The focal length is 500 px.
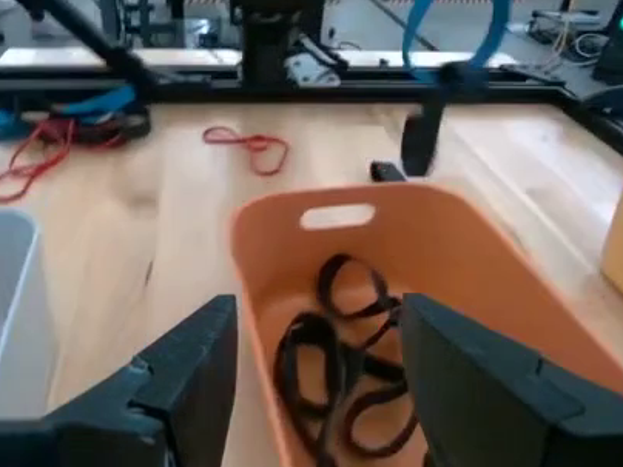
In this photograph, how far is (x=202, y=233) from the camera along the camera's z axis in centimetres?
38.1

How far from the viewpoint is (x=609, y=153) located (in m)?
0.554

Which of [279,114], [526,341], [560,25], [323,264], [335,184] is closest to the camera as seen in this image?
[526,341]

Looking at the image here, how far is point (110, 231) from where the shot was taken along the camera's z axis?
1.216 ft

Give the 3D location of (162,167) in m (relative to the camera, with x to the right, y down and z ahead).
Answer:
(-0.137, -0.061, 0.451)

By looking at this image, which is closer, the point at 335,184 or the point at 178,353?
the point at 178,353

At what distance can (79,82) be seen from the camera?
54.1 centimetres

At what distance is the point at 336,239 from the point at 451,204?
72 millimetres

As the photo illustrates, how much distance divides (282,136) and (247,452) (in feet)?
1.131

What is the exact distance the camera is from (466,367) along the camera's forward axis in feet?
0.257

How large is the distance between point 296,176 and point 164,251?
15.3cm

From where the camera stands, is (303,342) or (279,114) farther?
(279,114)

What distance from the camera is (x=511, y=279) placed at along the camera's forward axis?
0.273 m

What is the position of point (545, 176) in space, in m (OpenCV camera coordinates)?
(0.222, -0.055, 0.502)

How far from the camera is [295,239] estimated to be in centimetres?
31.0

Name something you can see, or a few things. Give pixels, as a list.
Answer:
- orange basket [390, 315]

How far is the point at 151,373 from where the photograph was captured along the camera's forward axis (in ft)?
0.222

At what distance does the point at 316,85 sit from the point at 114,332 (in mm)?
392
